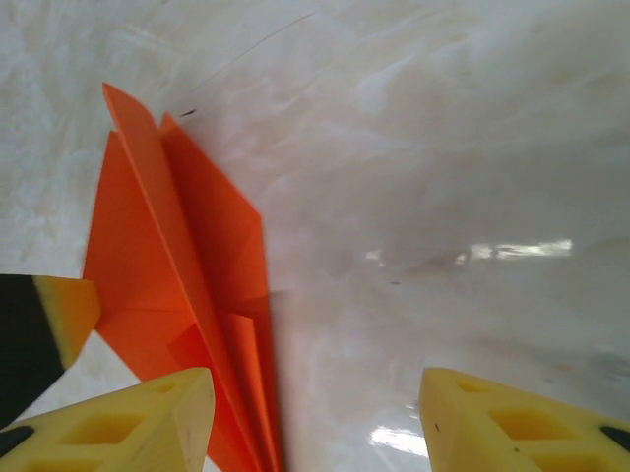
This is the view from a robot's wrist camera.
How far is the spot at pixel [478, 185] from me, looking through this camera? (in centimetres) 11.2
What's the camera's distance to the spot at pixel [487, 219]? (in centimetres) 11.1
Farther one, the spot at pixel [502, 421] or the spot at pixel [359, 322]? spot at pixel [359, 322]
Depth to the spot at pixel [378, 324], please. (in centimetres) 13.2
